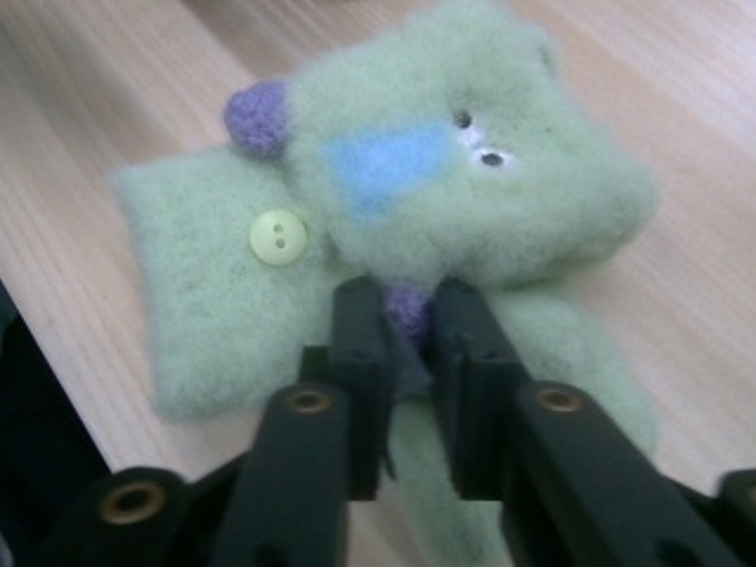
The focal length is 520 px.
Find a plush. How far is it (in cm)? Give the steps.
Pixel: (414, 168)
Endpoints: (131, 225), (641, 225)
Apparent size = 641 - 131 = 510 px
Physical size: about 10.3 cm
Distance = focal length * physical size / apparent size = 520 * 10.3 / 510 = 10.5 cm
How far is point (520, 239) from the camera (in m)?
0.09
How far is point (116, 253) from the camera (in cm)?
14.7
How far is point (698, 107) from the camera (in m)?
0.15
